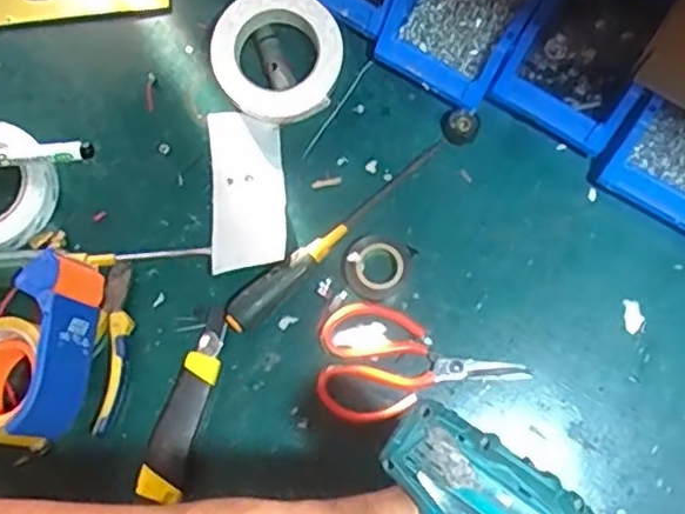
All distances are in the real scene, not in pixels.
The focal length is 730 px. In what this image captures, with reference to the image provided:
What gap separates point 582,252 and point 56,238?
0.484 m

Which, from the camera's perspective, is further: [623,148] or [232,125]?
[232,125]

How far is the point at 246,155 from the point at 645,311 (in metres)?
0.393

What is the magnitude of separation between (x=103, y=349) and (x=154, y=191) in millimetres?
155

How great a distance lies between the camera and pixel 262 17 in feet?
2.303

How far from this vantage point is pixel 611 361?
640mm

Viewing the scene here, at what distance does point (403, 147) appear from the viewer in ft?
2.299

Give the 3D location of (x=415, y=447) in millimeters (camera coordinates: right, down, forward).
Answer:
(40, 104, 399)

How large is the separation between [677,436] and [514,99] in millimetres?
330

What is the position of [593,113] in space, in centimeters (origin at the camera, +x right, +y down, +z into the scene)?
(23.5, -13.4, 67.7)

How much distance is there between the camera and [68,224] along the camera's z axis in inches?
26.97

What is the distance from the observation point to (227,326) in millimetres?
645

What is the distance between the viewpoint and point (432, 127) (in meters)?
0.703

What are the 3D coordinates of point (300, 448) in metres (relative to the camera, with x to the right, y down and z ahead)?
(-0.036, 0.163, 0.626)

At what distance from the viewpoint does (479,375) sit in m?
0.635

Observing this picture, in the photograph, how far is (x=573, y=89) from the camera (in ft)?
2.241

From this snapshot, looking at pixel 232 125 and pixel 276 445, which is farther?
pixel 232 125

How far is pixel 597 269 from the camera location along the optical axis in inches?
25.90

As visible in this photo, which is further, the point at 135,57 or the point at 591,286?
the point at 135,57

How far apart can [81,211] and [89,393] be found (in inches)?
6.87
